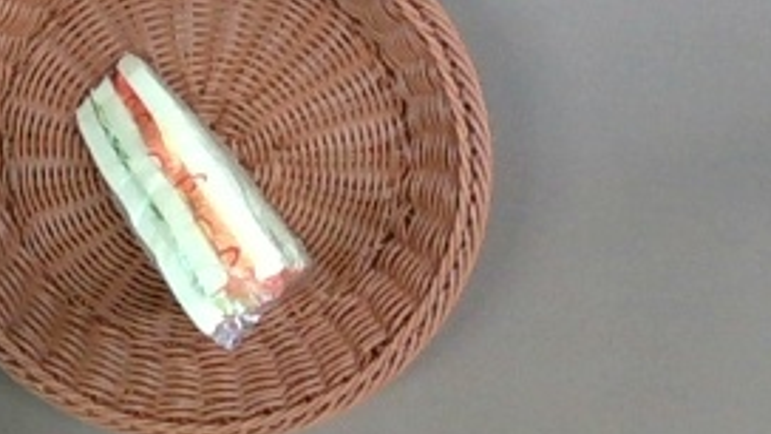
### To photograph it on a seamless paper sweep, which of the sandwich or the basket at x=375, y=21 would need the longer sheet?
The basket.

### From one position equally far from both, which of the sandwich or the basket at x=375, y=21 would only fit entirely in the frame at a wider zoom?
The basket.

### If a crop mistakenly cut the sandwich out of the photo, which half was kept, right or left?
Right.

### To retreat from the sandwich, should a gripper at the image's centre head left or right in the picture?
Right.

